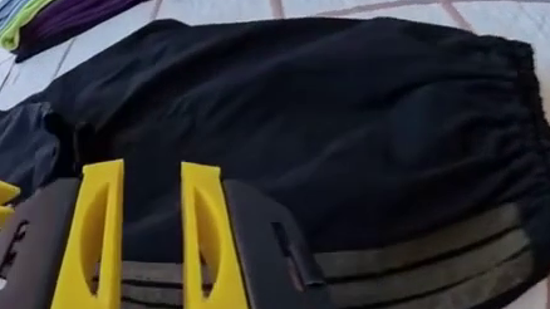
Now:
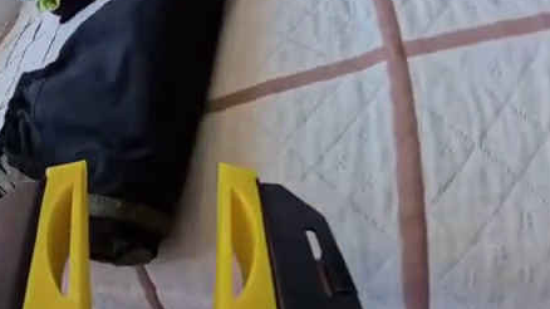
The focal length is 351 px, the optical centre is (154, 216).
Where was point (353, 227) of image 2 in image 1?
hidden
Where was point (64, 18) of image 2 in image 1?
[20, 58]
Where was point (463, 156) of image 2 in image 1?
hidden
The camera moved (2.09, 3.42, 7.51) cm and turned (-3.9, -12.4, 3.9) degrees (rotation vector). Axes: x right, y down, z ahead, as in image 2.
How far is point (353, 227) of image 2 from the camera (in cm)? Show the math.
In image 1: hidden, so can't triangulate
Estimated depth: about 17.8 cm
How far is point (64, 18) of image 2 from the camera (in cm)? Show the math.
In image 1: (20, 58)
Lens distortion: too large to triangulate
Estimated depth: about 69.0 cm
